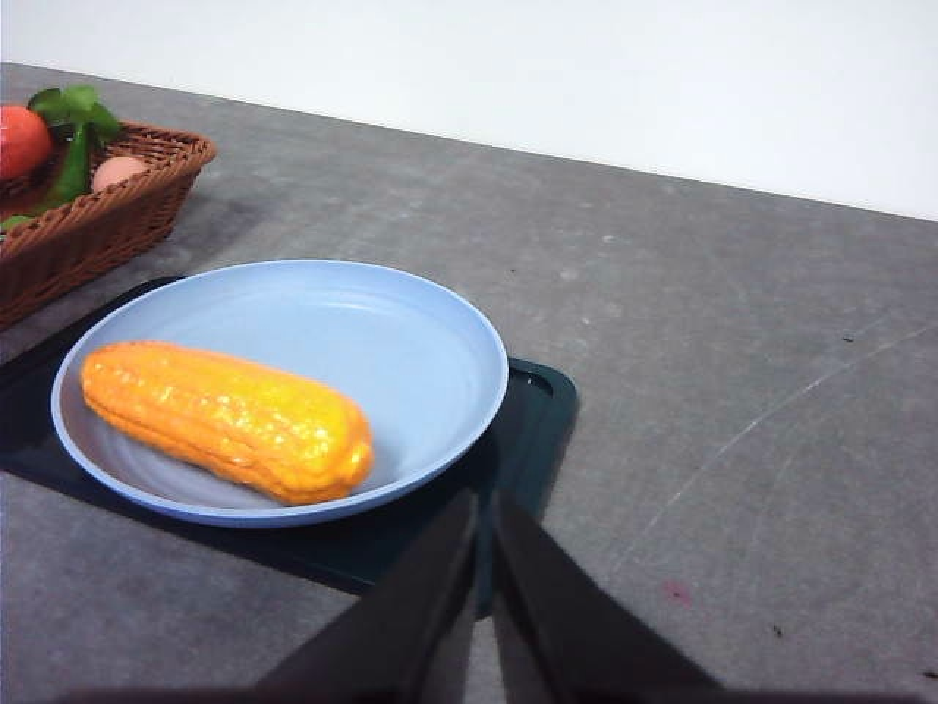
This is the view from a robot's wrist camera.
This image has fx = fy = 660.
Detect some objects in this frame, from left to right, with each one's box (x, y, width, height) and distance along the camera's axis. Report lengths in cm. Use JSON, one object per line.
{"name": "brown wicker basket", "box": [0, 122, 215, 208], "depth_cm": 34.9}
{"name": "black tray", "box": [0, 277, 576, 336], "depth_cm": 30.3}
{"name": "red tomato", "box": [0, 106, 53, 74], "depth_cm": 44.6}
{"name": "green pepper", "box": [0, 85, 120, 145], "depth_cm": 45.9}
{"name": "light blue plate", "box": [51, 260, 458, 268], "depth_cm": 34.6}
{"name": "yellow corn cob", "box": [81, 340, 293, 165], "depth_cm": 24.3}
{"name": "brown egg", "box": [92, 155, 55, 37], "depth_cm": 43.2}

